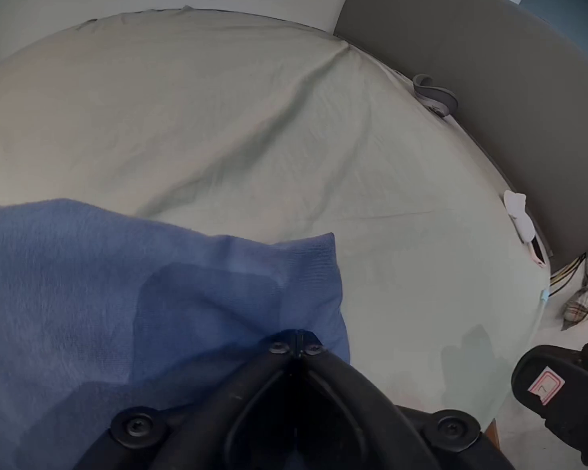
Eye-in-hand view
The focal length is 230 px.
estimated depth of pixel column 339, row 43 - 67.4 centimeters
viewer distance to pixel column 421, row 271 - 16.9 centimeters
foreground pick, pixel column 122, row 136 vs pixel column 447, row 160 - Pixel column 122, row 136
